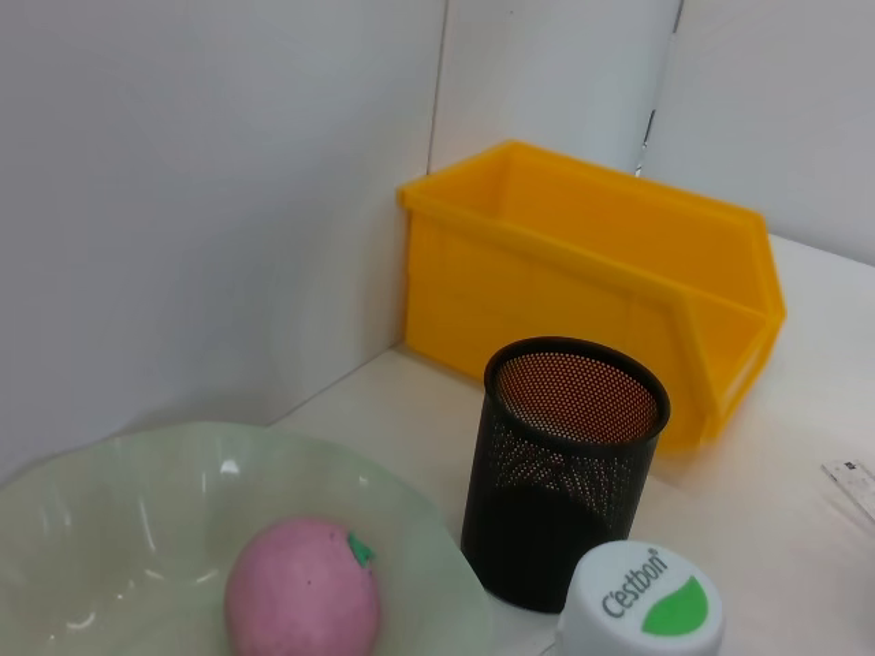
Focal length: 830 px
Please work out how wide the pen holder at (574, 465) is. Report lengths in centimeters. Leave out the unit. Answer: 7.6
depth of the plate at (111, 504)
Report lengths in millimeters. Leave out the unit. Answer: 368
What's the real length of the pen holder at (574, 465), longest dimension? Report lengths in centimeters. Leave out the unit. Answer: 12.9
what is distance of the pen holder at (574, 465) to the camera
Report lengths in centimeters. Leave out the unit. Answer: 34.3
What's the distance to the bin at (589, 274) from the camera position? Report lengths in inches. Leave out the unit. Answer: 17.9
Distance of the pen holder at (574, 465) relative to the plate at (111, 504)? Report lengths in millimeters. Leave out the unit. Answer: 202
